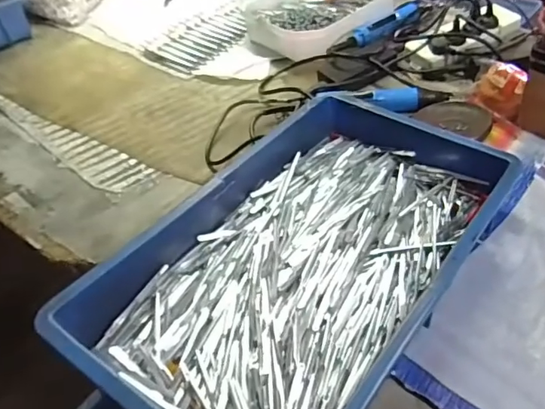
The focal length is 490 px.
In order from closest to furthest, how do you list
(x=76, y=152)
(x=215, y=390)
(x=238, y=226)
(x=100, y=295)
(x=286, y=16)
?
(x=215, y=390)
(x=100, y=295)
(x=238, y=226)
(x=76, y=152)
(x=286, y=16)

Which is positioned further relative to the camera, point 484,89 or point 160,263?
point 484,89

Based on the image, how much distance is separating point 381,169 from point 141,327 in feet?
1.060

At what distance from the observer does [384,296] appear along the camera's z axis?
483mm

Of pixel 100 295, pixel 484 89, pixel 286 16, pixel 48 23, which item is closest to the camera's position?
pixel 100 295

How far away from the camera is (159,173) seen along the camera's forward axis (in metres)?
0.730

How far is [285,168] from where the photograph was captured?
0.646 meters

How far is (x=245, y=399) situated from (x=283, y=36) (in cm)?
63.3

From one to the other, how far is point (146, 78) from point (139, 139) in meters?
0.173

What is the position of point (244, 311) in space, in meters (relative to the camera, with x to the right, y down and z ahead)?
(-0.024, 0.105, 0.507)

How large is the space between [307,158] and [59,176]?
35.2 cm

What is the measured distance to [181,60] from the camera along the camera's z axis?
0.941m

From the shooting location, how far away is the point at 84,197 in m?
0.720

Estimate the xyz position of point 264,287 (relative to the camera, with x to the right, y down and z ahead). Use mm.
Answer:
(-4, 84, 520)

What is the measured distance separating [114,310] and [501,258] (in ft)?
1.349

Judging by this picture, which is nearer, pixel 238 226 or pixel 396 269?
pixel 396 269

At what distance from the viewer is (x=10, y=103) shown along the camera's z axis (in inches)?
36.19

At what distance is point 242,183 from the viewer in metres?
0.605

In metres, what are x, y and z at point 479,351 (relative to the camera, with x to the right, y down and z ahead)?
(0.199, 0.143, 0.450)

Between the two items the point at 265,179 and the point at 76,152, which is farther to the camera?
the point at 76,152

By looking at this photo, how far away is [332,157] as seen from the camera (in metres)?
0.649

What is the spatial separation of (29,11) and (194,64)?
0.440 m

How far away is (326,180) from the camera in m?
0.616
